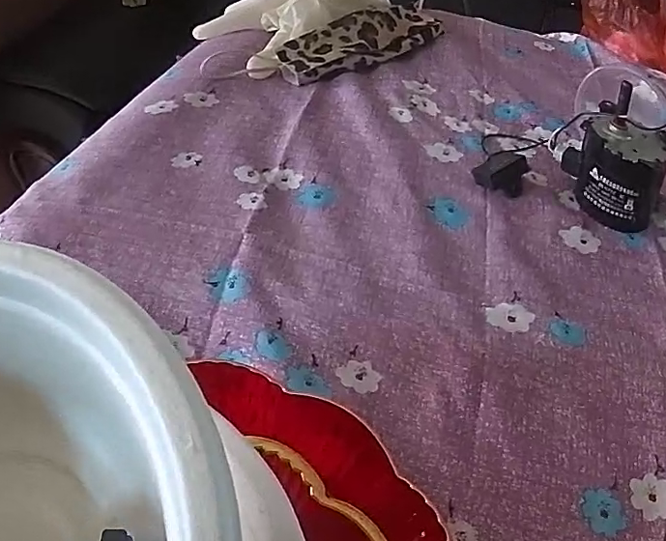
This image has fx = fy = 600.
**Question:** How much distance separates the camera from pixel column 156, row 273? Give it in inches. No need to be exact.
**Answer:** Roughly 12 in.

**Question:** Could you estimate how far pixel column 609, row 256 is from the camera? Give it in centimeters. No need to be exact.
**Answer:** About 34 cm.

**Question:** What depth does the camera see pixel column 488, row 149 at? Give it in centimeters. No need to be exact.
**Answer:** It's 41 cm away.

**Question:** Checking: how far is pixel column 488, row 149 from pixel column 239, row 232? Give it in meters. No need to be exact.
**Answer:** It's about 0.20 m.

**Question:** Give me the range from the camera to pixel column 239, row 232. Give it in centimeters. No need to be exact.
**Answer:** Approximately 34 cm.

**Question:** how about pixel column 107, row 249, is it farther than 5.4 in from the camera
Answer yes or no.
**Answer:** yes

